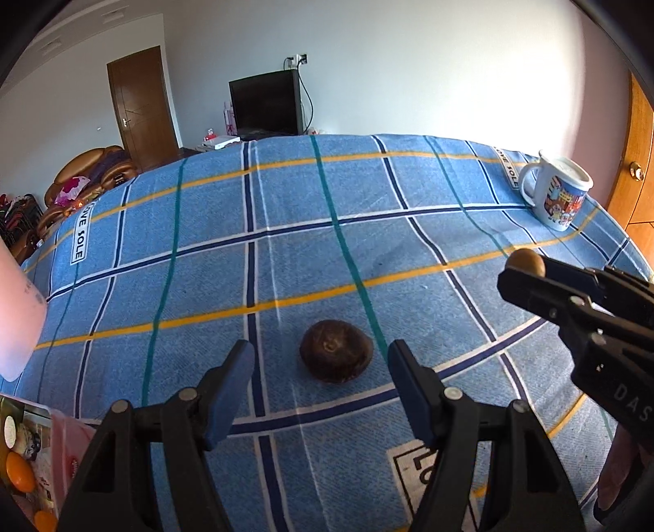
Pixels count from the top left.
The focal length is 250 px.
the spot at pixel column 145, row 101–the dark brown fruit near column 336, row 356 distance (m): 4.399
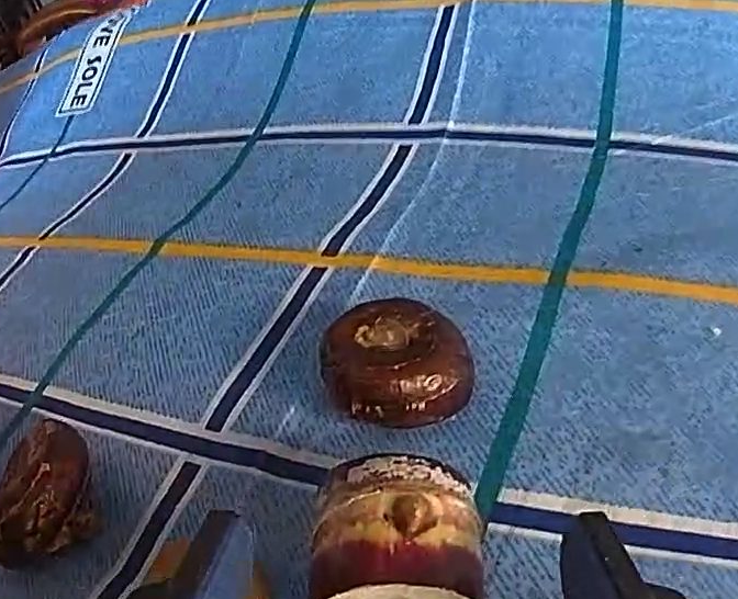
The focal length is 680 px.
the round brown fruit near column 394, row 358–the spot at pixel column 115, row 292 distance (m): 0.134
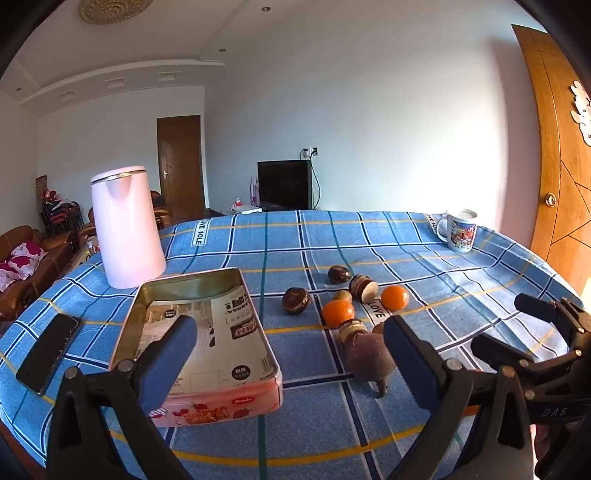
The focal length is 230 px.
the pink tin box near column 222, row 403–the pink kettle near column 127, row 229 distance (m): 0.333
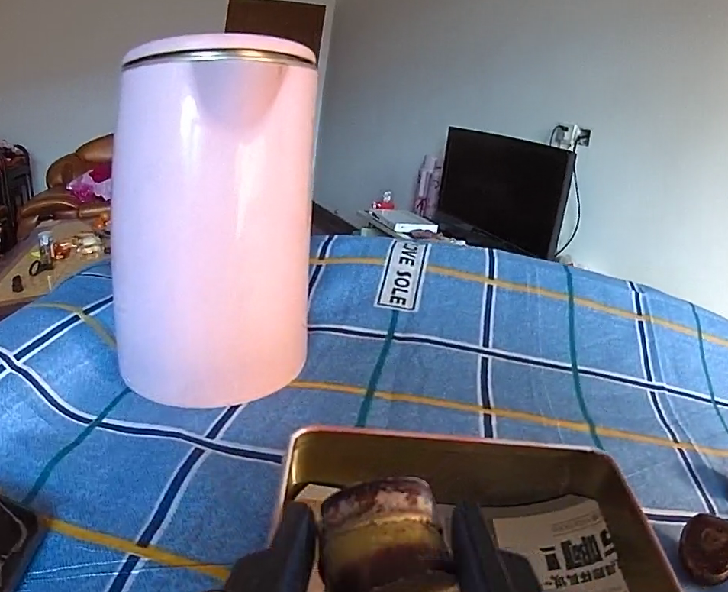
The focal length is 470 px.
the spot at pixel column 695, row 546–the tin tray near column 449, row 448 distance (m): 0.146
